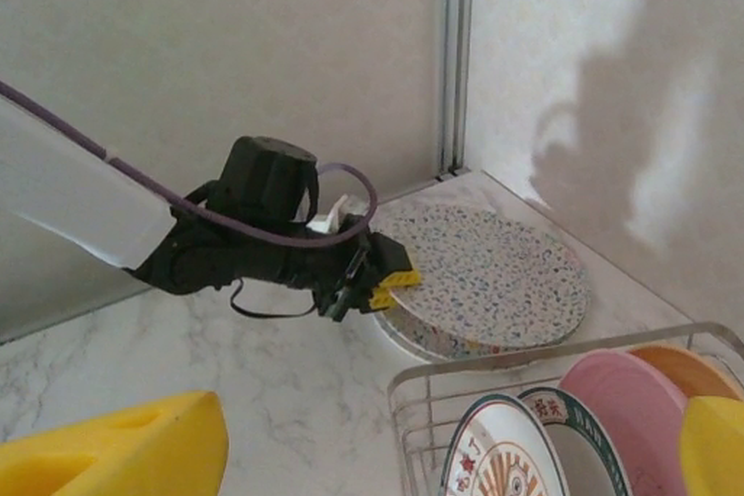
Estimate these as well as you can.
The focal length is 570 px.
Operator: Would the gripper have to move left or right to meet the pink plate at (631, 398)?
Robot: right
Operator: For the next grasp on the orange plate at (679, 364), shift left or shift right?
Robot: right
Operator: how much further does the gripper need to advance to be level with the pink plate at (631, 398)
Robot: approx. 20.9 cm
